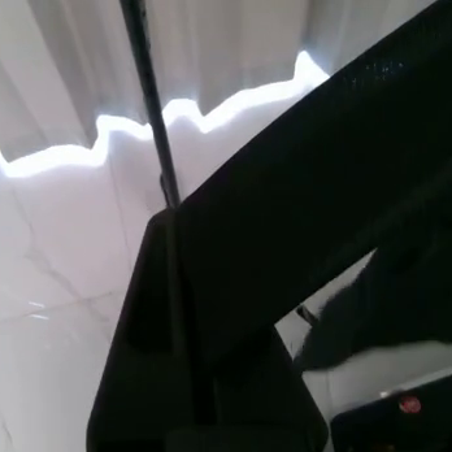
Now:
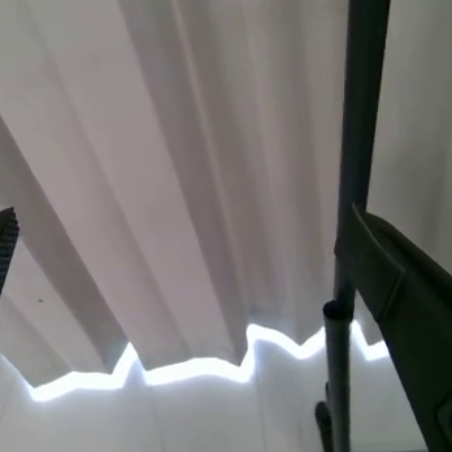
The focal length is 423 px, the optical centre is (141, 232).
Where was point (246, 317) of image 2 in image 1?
[94, 106]
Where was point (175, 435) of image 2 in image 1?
[41, 216]
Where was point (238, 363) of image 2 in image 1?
[90, 146]
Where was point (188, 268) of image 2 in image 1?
[32, 47]
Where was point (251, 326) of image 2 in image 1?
[101, 116]
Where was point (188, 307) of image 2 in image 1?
[40, 96]
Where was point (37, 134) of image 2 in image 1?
out of view
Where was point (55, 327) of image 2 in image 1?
out of view
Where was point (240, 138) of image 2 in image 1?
out of view
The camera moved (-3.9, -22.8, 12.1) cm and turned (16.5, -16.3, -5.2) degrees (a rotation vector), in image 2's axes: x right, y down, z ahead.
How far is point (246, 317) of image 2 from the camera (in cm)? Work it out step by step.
Match in image 1: (94, 106)
Lens distortion: small
With the camera's turn undone = (94, 106) rotated by (-16.5, 16.3, 5.2) degrees = (221, 233)
Disparity in y = 233 - 317 = -84 px
Pixels from centre = 233 - 232 = 1 px
Depth = (focal length · move down - pixels from centre · move ahead) / disparity = (423 · (-22.8) - 1 · 12.1) / (-84) = (-9644.4 - 12.1) / (-84) = -9656.5 / (-84) = 115.0 cm
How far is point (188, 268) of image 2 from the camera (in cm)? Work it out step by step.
Match in image 1: (32, 47)
Lens distortion: small
With the camera's turn undone = (32, 47) rotated by (-16.5, 16.3, 5.2) degrees = (169, 180)
Disparity in y = 180 - 268 = -88 px
Pixels from centre = 180 - 232 = -52 px
Depth = (focal length · move down - pixels from centre · move ahead) / disparity = (423 · (-22.8) - (-52) · 12.1) / (-88) = (-9644.4 - (-629.2)) / (-88) = -9015.2 / (-88) = 102.4 cm
